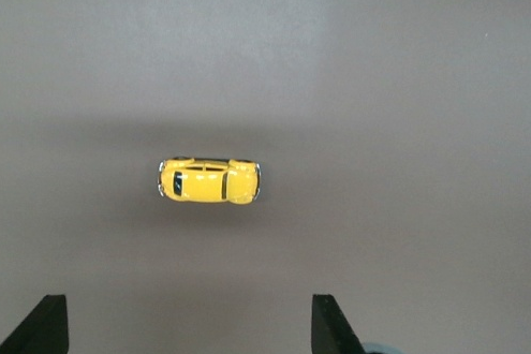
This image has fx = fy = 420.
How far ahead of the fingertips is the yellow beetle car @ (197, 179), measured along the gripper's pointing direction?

Roughly 11 inches.

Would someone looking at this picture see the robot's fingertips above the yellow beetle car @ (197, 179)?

No.

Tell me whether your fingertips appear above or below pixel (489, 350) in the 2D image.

Above.

